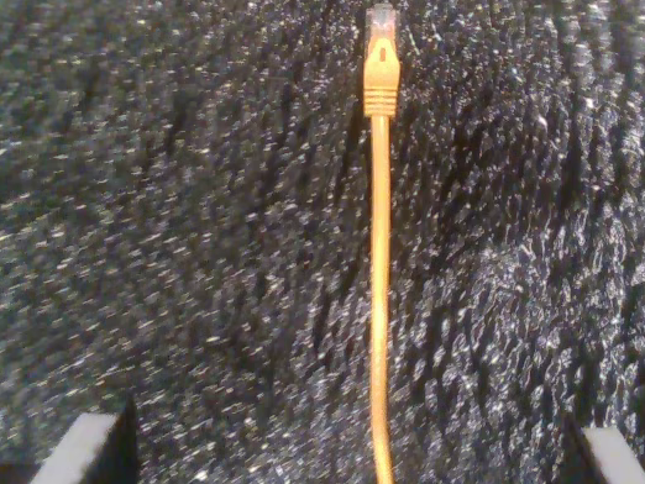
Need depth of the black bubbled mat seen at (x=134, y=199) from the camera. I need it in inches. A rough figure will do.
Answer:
11
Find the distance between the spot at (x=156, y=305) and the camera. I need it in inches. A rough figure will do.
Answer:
11
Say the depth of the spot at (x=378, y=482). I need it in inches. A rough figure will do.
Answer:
12
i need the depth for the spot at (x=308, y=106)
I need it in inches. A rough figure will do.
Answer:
11
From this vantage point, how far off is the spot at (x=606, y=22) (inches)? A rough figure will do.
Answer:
10
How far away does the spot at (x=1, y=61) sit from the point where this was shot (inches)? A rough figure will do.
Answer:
11
